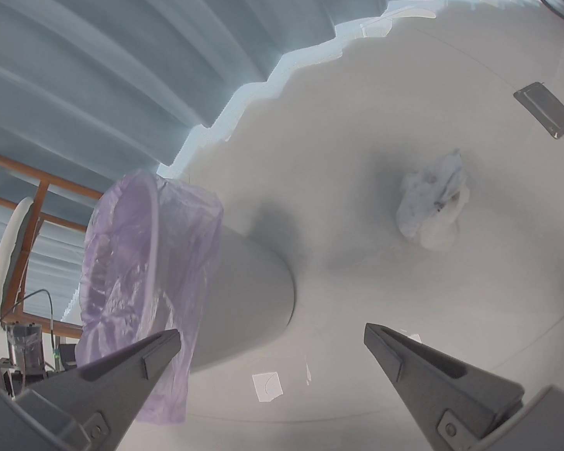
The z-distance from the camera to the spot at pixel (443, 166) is 19 cm.
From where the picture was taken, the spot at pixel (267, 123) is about 48 cm away.
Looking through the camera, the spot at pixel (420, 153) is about 28 cm away.
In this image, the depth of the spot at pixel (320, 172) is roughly 36 cm.
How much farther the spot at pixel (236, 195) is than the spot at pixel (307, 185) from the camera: 9 cm.
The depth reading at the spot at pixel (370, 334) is 9 cm.
